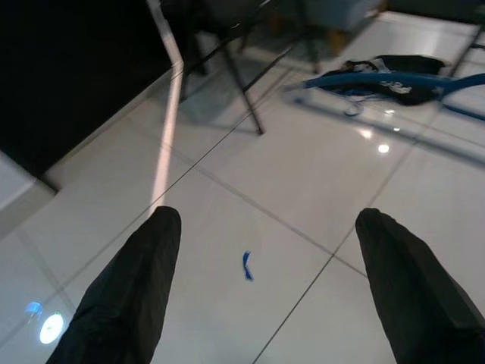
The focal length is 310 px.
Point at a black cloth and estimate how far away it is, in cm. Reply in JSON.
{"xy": [135, 301], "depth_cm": 6.5}
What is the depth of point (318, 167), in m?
0.947
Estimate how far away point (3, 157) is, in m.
0.896
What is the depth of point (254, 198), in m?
0.926
